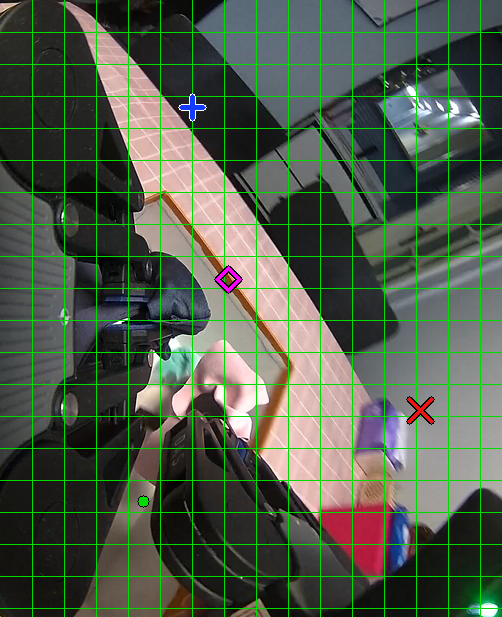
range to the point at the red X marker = 709 millimeters
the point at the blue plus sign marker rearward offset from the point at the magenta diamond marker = 271 millimeters
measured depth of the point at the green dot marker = 251 millimeters
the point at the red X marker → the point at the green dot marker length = 704 millimeters
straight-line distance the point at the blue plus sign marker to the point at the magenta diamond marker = 485 millimeters
